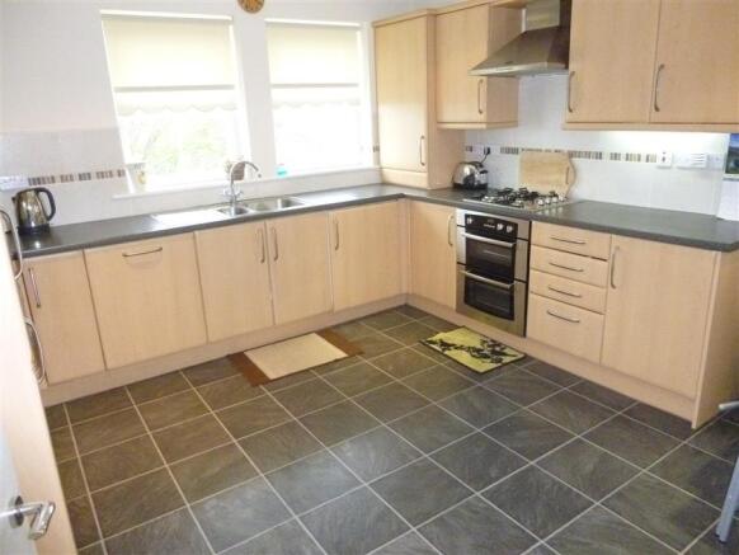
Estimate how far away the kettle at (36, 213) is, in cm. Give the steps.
Opposite edges: (34, 186), (34, 233)
Actual span ≈ 26.5 cm
Span in pixels = 233 − 186 = 47 px
Focal length ≈ 530 px
Distance = focal length × actual span ÷ span in pixels = 530 × 26.5 ÷ 47 = 298.8 cm
